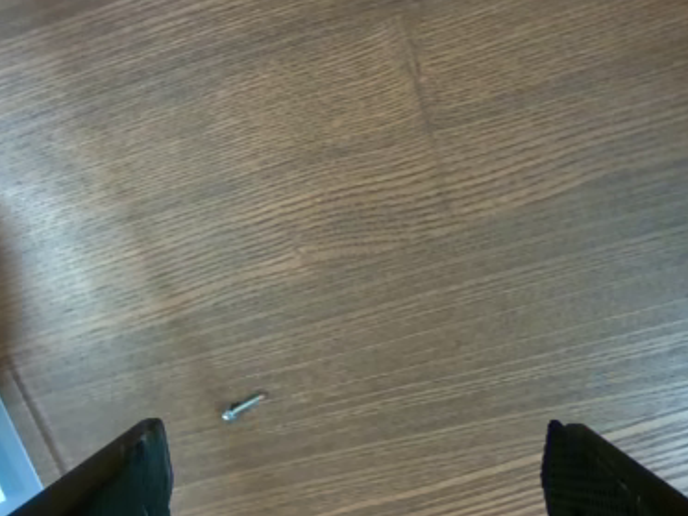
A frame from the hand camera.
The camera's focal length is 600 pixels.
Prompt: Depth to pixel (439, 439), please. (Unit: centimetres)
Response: Pixel (439, 439) sits about 29.9 cm away.

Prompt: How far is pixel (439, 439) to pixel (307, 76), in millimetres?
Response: Just about 187 mm.

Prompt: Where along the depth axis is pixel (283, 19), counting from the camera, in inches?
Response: Looks like 10.8 in.

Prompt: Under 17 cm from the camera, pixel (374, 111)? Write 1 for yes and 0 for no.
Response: 0

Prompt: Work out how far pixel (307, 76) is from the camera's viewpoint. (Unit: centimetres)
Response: Maybe 27.8 cm.

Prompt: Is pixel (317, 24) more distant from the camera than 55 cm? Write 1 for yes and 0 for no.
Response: 0

